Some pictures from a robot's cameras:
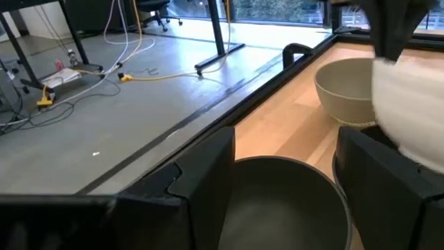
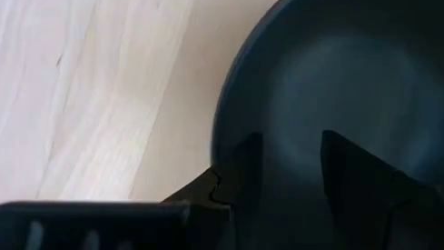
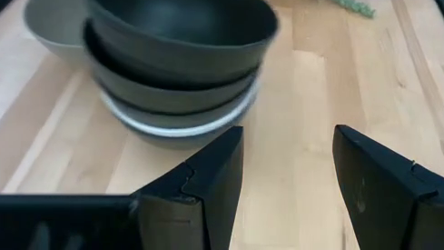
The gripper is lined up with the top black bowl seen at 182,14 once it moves 8.9cm left and 2.6cm up.
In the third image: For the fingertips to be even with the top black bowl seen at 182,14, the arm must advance 20.1cm.
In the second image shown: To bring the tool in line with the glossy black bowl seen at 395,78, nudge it right.
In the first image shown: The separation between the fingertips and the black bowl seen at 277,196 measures 21.5cm.
